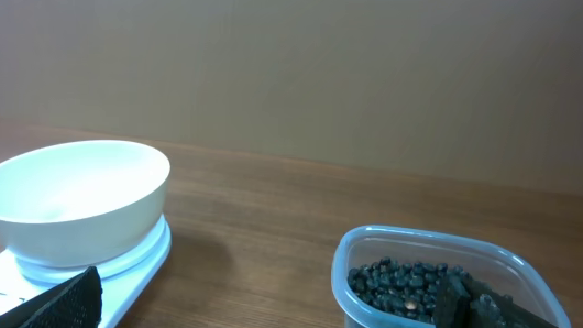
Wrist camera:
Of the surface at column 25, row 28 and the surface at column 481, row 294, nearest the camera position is the surface at column 481, row 294.
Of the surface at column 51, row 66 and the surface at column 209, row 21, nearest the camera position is the surface at column 209, row 21.
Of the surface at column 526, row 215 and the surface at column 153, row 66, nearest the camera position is the surface at column 526, row 215.
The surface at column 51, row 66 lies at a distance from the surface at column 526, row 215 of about 85.0 centimeters.
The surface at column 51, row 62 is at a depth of 65.5 centimeters.
